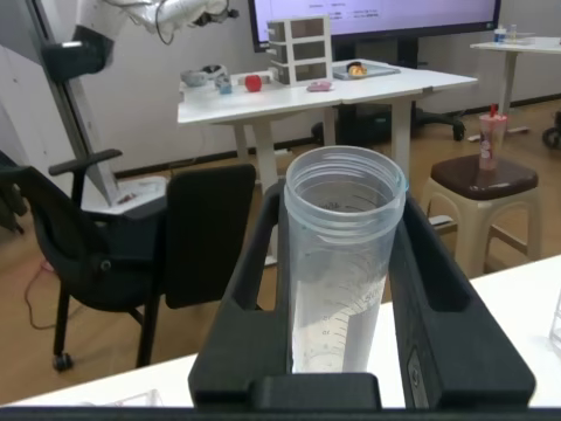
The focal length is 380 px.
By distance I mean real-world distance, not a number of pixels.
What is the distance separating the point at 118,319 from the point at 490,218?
1.424 metres

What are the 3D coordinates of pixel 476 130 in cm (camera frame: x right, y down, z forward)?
(165.6, -67.8, 307.7)

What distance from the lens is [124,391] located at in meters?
0.344

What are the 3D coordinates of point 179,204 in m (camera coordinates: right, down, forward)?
(-0.212, -0.014, 0.813)

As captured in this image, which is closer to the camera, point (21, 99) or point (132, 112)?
point (21, 99)

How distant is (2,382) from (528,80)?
449.3cm

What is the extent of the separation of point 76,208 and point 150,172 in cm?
238.2

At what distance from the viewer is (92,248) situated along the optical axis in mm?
834

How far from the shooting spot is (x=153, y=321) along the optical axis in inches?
35.79

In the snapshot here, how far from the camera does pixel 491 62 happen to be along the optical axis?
3.344m

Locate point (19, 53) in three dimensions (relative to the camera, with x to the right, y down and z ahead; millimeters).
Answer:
(-988, -597, 1483)

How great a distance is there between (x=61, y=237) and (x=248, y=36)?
7.339 feet

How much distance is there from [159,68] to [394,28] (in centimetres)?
172.5

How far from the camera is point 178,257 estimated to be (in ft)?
2.786

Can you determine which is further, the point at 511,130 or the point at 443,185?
the point at 511,130

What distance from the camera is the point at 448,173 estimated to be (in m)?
1.274

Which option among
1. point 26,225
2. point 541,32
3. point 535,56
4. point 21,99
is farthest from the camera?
point 535,56

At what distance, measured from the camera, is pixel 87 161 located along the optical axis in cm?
121.0

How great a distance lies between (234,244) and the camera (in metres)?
0.958

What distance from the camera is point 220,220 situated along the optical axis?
0.903 meters

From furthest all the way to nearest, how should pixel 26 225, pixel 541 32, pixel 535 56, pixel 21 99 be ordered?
pixel 535 56
pixel 541 32
pixel 26 225
pixel 21 99

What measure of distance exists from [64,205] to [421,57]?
314.3 cm
